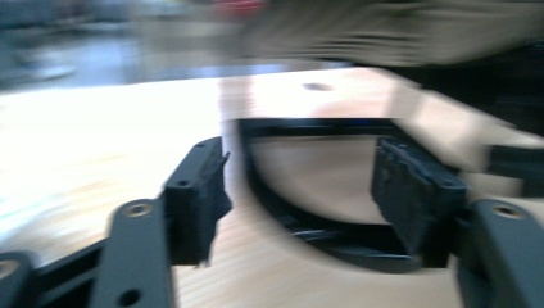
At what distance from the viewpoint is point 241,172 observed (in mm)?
295

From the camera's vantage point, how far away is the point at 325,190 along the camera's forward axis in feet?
0.94

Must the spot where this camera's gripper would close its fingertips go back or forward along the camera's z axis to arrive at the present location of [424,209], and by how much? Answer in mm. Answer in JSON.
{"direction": "back", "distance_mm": 35}

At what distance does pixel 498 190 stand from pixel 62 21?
131.78 inches

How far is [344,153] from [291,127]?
0.253 ft

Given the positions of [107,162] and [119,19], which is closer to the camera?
[107,162]

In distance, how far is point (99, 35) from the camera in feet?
9.91

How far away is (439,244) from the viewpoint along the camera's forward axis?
77mm

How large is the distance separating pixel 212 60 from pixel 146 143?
1.36m

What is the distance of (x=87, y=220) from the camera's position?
21.9 cm

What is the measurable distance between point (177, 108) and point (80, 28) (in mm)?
3632

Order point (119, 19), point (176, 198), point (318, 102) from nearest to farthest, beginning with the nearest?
point (176, 198) → point (318, 102) → point (119, 19)

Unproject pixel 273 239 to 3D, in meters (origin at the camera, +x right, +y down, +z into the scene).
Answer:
(0.002, 0.069, 0.227)

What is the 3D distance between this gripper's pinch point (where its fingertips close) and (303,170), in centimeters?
20.2

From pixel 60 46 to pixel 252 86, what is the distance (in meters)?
2.96

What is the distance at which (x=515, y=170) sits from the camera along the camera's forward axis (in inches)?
8.37

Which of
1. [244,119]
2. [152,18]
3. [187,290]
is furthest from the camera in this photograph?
[152,18]

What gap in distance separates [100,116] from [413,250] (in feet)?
1.27

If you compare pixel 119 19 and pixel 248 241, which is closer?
pixel 248 241

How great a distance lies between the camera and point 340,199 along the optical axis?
0.28 m

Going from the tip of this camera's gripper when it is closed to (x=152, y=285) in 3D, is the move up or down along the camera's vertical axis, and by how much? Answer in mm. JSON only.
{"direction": "down", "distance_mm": 21}

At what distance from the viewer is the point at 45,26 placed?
2.41 meters

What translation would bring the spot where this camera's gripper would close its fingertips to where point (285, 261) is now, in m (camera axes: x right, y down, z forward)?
(0.000, 0.079, 0.100)

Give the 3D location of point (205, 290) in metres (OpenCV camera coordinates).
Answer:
(-0.044, 0.091, 0.185)

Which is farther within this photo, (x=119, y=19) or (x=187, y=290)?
(x=119, y=19)

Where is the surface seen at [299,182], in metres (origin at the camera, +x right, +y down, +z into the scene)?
(0.029, 0.030, 0.291)

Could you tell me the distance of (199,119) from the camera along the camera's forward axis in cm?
37.9
